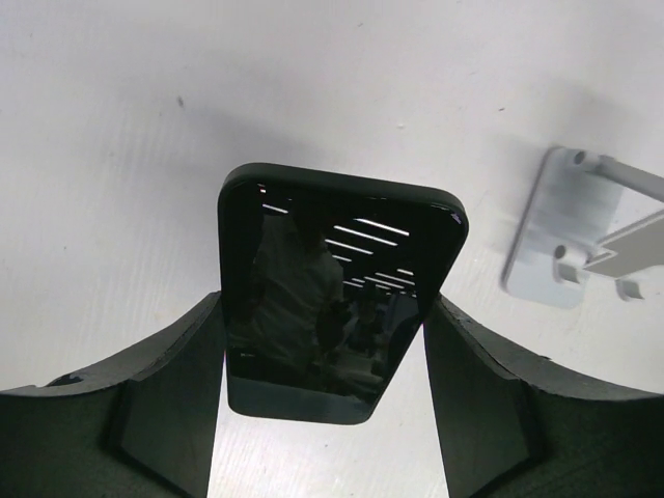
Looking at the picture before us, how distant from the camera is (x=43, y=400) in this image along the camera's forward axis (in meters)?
0.048

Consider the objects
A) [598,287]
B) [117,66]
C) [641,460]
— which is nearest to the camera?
[641,460]

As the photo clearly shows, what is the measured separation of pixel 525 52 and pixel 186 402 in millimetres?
288

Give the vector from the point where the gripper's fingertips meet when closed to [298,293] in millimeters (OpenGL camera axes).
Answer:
(-10, 5, 14)

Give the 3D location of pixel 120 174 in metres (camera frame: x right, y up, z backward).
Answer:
(-0.126, 0.048, -0.239)

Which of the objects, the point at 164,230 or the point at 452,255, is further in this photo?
the point at 164,230

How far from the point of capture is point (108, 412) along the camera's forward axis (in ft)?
0.203

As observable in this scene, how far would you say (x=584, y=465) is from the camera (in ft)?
0.181

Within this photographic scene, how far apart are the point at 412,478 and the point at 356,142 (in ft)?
0.866

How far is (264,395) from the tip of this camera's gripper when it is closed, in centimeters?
5.9

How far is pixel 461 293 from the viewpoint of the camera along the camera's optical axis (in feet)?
0.970

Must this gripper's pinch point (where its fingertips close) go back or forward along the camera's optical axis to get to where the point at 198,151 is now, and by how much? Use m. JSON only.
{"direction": "forward", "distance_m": 0.095}

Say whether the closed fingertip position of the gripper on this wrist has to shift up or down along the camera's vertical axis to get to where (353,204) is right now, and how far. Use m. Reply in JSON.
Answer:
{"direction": "up", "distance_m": 0.031}

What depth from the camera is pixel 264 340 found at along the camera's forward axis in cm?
15.2

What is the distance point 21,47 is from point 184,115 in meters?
0.088

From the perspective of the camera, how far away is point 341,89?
0.822 ft

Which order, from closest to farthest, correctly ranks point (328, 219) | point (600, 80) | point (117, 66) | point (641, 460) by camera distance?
point (641, 460) → point (328, 219) → point (117, 66) → point (600, 80)

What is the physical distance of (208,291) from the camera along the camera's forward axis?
0.263m

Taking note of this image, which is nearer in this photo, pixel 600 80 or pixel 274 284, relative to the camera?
pixel 274 284

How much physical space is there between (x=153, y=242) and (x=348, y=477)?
0.745ft

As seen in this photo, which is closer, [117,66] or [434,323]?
[434,323]

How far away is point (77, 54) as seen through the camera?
222mm

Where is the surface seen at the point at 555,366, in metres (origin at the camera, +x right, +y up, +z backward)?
(0.045, -0.023, -0.082)

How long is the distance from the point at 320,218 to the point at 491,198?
20.6 centimetres

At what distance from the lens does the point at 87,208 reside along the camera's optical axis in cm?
24.0

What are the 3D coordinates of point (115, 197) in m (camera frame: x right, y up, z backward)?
(-0.131, 0.034, -0.241)
